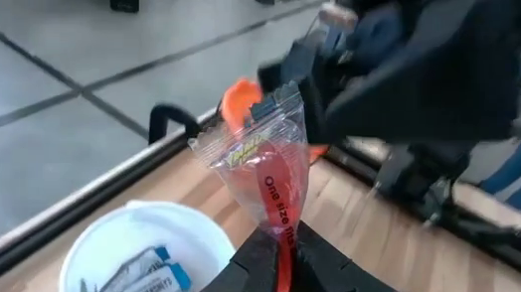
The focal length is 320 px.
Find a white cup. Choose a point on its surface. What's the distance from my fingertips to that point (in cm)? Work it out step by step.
Where the fingertips would meet: at (282, 237), depth ~ 11.0 cm
White cup: at (149, 223), depth ~ 32.8 cm
Forward = object depth - fingertip depth = 32.8 - 11.0 = 21.8 cm
Right of the fingertips ~ -11.5 cm
Down from the fingertips ~ 2.4 cm
Distance = sqrt(forward**2 + right**2 + down**2) = sqrt(21.8**2 + (-11.5)**2 + 2.4**2) = 24.8 cm
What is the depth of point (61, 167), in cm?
153.3
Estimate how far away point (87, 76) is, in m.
2.110
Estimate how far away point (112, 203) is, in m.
0.446
